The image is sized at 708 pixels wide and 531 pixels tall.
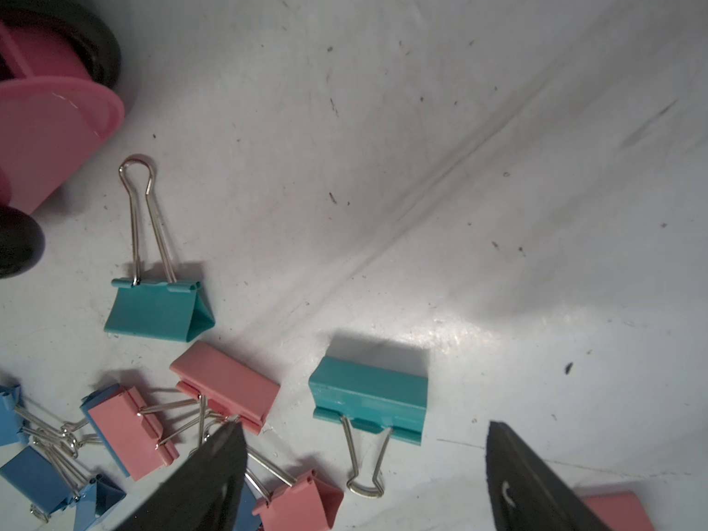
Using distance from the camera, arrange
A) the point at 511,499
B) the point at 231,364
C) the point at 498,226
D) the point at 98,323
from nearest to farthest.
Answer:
the point at 511,499, the point at 498,226, the point at 231,364, the point at 98,323

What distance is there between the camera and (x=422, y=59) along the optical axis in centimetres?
10.2

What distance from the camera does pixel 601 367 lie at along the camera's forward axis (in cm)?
11.4

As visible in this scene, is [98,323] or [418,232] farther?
[98,323]

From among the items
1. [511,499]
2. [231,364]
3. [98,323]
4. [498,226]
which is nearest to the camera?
[511,499]

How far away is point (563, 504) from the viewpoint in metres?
0.063

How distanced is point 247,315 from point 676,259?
16.8 centimetres

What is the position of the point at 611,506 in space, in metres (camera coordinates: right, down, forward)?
(0.107, 0.093, 0.125)

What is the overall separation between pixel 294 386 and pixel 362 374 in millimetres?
41

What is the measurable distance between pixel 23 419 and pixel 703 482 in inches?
15.36

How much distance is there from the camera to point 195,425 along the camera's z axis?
7.31 inches

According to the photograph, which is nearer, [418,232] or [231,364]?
[418,232]

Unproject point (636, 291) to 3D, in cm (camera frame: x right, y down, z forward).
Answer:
(9.8, 0.8, 10.3)

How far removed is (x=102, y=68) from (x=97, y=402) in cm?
16.9

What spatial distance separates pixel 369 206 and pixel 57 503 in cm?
32.3

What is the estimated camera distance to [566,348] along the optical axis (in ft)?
0.379

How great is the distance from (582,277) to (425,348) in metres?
0.063

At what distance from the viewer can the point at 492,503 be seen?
92 mm

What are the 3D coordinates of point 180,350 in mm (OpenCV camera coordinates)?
(-94, 43, 173)

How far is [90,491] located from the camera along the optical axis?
232 millimetres

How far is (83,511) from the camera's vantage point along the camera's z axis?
0.236 metres

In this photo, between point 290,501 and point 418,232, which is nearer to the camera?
point 418,232

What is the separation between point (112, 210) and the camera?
15.6cm
